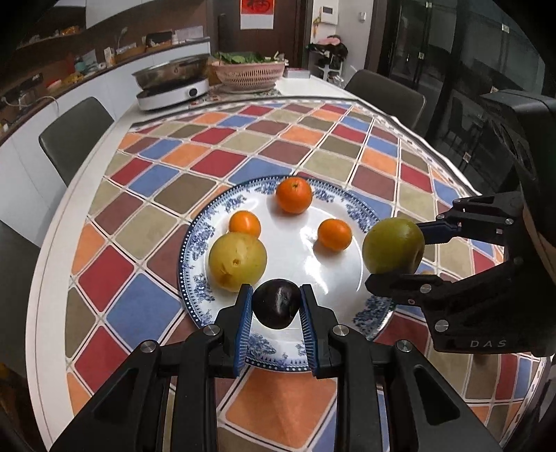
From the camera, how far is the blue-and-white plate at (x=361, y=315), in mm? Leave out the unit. 165
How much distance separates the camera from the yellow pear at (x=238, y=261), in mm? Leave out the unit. 153
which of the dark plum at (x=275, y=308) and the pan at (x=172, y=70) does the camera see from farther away pan
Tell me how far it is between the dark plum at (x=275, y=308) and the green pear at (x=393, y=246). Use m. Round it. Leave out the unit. 0.08
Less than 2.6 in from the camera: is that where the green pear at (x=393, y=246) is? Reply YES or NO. NO
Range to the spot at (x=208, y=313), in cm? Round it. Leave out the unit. 16
